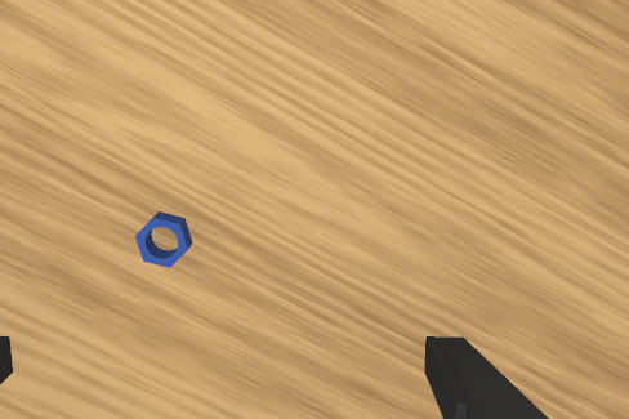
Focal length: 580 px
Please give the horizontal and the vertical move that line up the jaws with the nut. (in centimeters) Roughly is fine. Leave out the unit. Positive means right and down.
(-1, -2)
